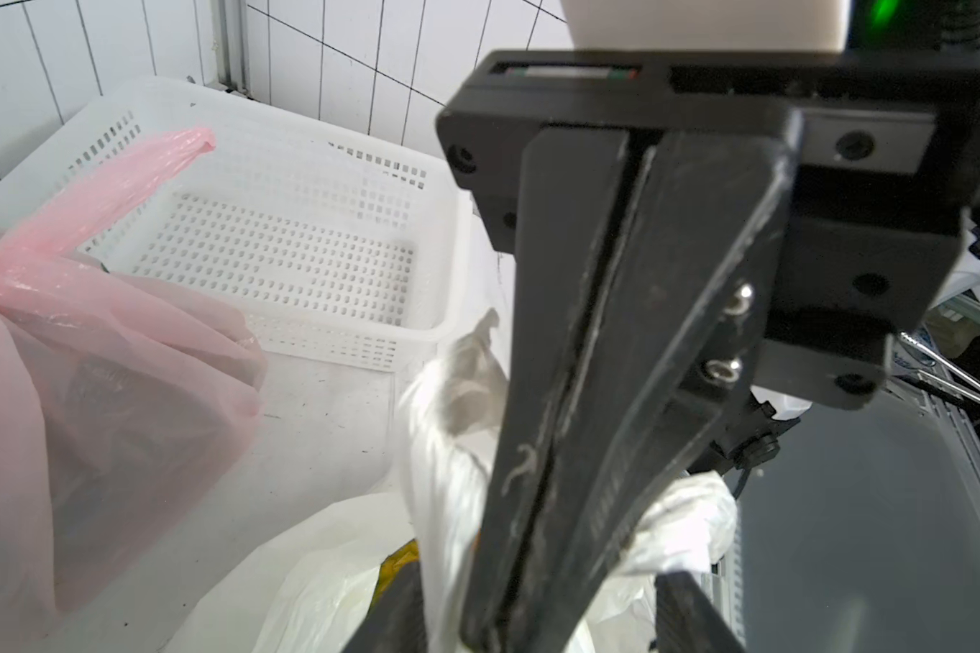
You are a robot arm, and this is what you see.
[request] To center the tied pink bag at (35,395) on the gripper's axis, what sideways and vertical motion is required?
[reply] 0.235 metres to the left, 0.053 metres down.
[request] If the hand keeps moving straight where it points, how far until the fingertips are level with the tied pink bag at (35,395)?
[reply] 0.126 metres.
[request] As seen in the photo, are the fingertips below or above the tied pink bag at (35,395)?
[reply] Below.
